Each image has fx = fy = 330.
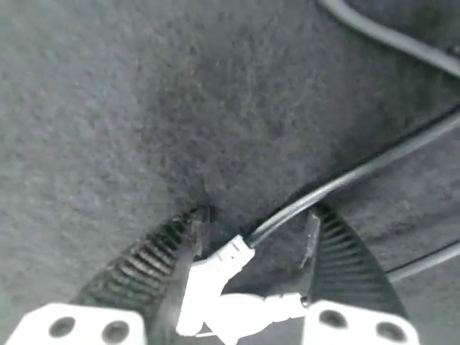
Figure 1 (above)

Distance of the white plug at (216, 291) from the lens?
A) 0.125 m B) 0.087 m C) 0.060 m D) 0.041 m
A) 0.125 m
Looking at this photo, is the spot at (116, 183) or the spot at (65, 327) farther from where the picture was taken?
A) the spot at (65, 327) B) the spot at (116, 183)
B) the spot at (116, 183)
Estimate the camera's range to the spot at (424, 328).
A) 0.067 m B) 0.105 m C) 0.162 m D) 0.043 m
C) 0.162 m
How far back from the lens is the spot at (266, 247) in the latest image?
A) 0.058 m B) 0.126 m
B) 0.126 m
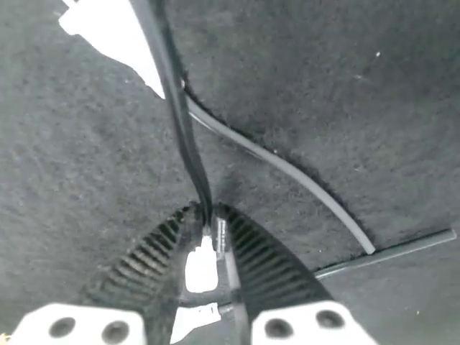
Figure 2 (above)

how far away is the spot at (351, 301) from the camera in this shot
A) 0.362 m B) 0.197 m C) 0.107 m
B) 0.197 m
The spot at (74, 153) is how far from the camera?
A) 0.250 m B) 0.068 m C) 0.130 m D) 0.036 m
C) 0.130 m
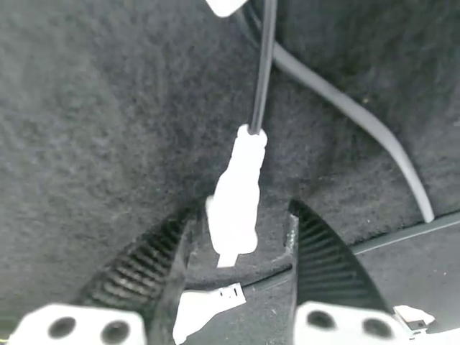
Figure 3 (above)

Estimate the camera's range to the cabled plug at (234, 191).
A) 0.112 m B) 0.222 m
A) 0.112 m
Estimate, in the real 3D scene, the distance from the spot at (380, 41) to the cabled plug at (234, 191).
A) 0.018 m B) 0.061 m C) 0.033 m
B) 0.061 m
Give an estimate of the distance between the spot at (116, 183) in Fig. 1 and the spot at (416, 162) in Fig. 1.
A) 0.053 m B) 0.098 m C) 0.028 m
B) 0.098 m
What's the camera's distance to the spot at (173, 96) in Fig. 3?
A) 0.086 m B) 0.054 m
A) 0.086 m
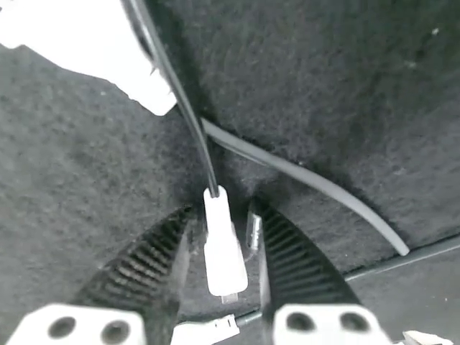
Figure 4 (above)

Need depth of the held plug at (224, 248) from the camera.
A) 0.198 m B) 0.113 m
B) 0.113 m
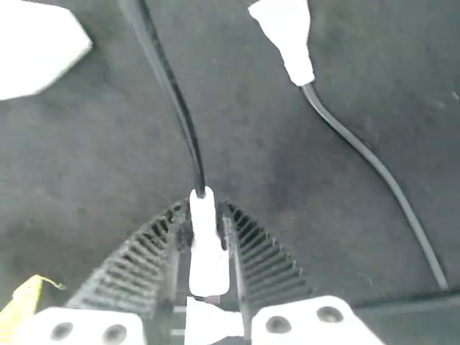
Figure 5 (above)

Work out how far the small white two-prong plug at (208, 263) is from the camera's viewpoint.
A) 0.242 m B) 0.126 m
B) 0.126 m
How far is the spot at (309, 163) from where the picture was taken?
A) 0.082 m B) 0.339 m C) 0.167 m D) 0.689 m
C) 0.167 m
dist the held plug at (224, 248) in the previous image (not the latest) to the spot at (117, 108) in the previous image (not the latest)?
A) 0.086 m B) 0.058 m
B) 0.058 m
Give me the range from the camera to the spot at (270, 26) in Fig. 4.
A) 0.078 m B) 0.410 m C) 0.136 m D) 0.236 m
A) 0.078 m
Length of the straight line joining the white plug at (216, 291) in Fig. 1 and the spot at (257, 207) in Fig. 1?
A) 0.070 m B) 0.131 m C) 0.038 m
C) 0.038 m
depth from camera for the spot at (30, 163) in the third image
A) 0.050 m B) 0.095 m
B) 0.095 m
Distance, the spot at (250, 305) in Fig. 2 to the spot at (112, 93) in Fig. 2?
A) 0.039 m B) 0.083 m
B) 0.083 m
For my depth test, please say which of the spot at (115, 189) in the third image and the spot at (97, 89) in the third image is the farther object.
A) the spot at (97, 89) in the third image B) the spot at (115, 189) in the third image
B) the spot at (115, 189) in the third image
